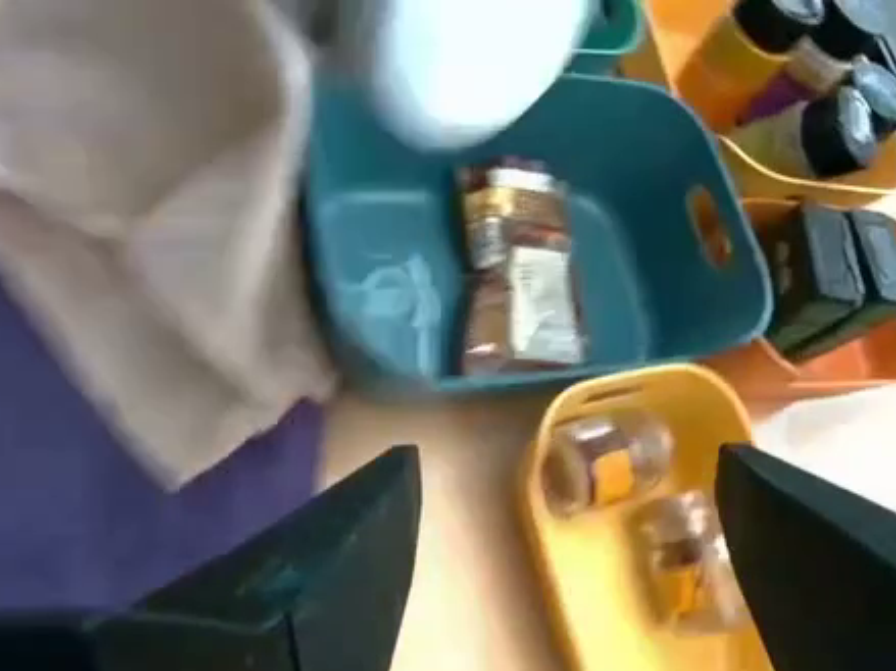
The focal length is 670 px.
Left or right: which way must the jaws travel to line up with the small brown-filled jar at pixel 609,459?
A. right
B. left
A
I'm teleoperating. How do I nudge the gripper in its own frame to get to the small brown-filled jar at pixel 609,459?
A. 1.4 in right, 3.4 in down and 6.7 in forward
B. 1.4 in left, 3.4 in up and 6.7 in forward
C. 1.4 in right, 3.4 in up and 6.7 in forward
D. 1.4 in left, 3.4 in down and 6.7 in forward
A
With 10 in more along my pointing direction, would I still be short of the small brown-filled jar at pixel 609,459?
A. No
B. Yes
A
